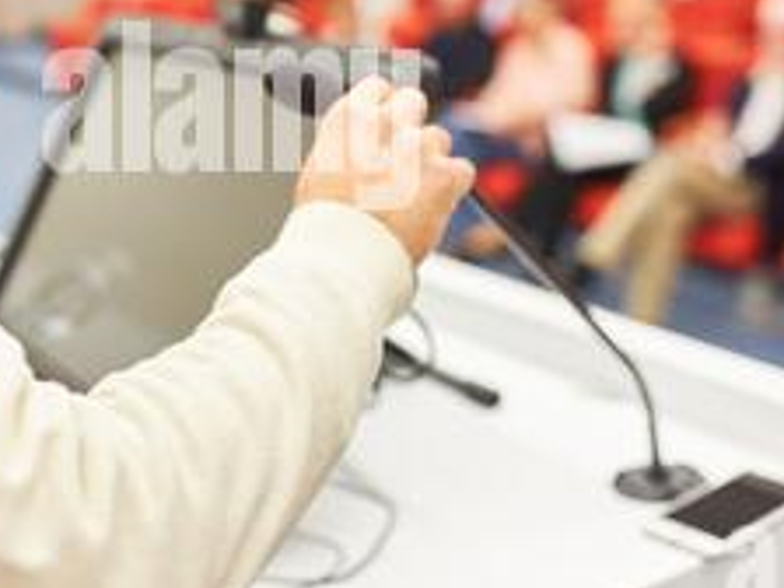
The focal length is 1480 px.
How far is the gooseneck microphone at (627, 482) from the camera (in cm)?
163.0
